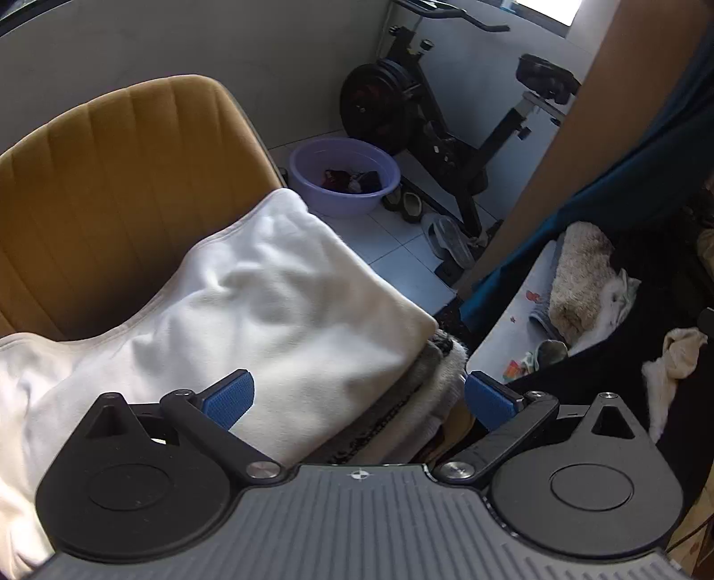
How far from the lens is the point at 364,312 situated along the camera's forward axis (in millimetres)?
222

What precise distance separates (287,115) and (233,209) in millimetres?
1346

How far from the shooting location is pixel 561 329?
18.97 inches

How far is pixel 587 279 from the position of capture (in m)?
0.501

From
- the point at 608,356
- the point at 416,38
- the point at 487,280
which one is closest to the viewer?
the point at 608,356

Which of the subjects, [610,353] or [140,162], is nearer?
[140,162]

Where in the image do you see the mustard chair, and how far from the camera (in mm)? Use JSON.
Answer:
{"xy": [111, 178], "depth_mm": 252}

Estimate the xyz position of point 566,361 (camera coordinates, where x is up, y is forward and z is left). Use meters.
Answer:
(-0.104, 0.416, -0.309)

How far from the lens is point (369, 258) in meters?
1.226

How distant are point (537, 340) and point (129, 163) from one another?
2.039 ft

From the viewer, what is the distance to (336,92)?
1.501 meters

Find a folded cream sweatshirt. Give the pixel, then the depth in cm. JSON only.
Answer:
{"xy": [250, 312], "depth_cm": 22.6}

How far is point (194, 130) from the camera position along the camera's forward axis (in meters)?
0.296

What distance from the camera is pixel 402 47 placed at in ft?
3.526

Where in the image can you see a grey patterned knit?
[429,379]

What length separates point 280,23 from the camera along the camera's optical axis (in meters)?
1.039

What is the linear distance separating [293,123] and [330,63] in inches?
14.38

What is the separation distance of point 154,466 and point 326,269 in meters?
0.196

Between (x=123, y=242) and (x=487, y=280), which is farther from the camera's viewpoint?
(x=487, y=280)

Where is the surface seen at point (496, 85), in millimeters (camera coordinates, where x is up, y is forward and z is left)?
(897, 1149, -601)
